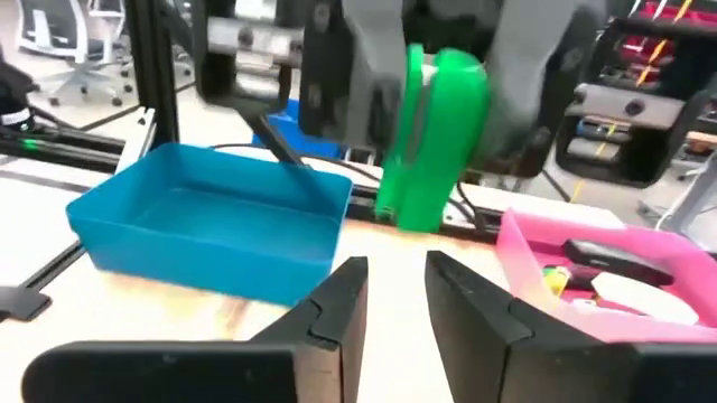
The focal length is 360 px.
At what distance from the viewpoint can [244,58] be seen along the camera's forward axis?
5.41 inches

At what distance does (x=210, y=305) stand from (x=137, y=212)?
16.8 cm

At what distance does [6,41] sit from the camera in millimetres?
2820

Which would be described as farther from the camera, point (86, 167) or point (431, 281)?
point (86, 167)

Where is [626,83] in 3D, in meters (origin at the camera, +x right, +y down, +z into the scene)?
(0.093, -0.042, 0.126)

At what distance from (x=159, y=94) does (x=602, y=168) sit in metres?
0.476

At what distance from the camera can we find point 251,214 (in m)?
0.480

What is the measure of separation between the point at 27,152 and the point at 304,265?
474mm

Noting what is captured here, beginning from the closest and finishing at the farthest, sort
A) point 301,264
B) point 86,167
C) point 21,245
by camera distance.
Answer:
point 301,264, point 21,245, point 86,167

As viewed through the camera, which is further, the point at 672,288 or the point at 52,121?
the point at 52,121

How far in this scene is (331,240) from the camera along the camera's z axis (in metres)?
0.462

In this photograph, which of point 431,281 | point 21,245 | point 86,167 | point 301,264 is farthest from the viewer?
point 86,167

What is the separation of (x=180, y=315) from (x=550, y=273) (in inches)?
16.03

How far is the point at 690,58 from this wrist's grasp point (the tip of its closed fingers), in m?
0.118

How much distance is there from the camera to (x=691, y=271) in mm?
457

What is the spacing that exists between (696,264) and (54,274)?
2.393ft

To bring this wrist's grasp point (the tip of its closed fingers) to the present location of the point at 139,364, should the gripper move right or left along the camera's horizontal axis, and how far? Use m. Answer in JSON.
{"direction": "left", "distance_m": 0.032}

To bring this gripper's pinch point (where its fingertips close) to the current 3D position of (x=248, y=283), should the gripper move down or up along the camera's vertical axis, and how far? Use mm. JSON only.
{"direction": "down", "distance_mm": 58}

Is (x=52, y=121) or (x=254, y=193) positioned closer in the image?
(x=254, y=193)

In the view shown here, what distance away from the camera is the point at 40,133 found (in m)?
0.529

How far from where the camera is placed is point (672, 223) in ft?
8.043

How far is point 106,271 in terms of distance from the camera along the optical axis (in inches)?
14.11

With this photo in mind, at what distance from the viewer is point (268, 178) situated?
48.4 centimetres

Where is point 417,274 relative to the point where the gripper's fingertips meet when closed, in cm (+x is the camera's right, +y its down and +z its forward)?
(5.7, 6.7, 32.5)

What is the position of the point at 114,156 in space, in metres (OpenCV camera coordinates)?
(-0.360, -0.069, 0.525)

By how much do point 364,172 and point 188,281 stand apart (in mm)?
331

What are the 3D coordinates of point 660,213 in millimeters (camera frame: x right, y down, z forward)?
(2268, 74, 2708)
